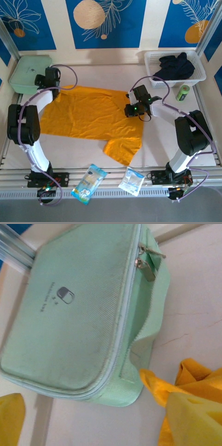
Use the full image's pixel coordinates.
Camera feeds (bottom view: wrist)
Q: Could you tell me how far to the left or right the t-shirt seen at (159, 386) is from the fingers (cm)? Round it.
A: Something like 5 centimeters right.
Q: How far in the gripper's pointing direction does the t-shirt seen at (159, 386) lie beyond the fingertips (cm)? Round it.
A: Around 5 centimeters forward.
